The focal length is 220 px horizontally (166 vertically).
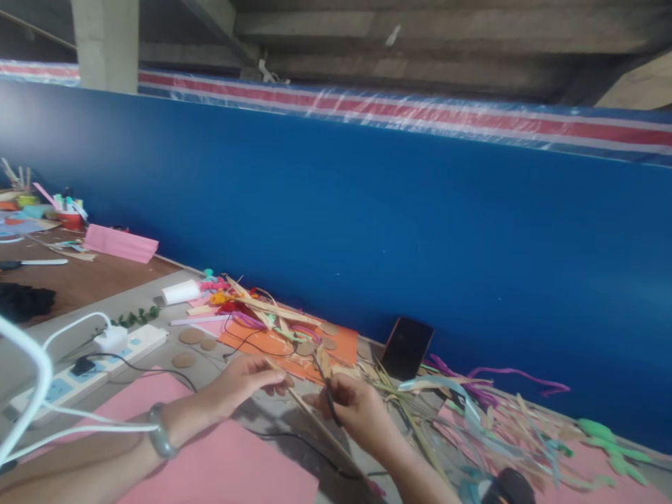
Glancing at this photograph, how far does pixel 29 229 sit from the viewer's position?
49.9cm

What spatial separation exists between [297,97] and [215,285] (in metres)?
2.57

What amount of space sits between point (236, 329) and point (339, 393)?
0.872 feet

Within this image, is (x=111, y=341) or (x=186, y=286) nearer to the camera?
(x=111, y=341)

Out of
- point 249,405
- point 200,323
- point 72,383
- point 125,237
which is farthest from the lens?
point 125,237

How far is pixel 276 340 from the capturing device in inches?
19.14

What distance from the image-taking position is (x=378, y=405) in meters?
0.31

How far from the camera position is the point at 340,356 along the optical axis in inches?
20.59

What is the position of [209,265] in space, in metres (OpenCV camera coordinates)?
(-0.380, 0.054, 0.605)

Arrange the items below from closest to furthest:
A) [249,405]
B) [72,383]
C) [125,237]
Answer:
1. [72,383]
2. [249,405]
3. [125,237]

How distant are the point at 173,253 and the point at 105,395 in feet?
1.63

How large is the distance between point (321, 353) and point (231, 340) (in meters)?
0.20

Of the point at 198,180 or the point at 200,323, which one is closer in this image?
the point at 200,323

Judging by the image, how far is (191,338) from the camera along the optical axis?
1.308ft

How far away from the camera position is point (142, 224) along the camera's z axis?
23.03 inches

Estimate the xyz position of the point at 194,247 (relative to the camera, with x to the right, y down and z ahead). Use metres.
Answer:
(-0.424, -0.018, 0.589)

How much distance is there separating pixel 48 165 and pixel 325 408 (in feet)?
4.01

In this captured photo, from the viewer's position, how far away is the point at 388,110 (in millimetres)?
2194

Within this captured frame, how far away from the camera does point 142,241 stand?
58.4cm

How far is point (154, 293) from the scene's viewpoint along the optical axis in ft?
1.56

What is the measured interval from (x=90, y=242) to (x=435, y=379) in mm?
1051

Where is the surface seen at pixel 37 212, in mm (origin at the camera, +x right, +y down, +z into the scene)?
(-1087, -196, 559)

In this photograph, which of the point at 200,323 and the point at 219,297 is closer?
the point at 200,323
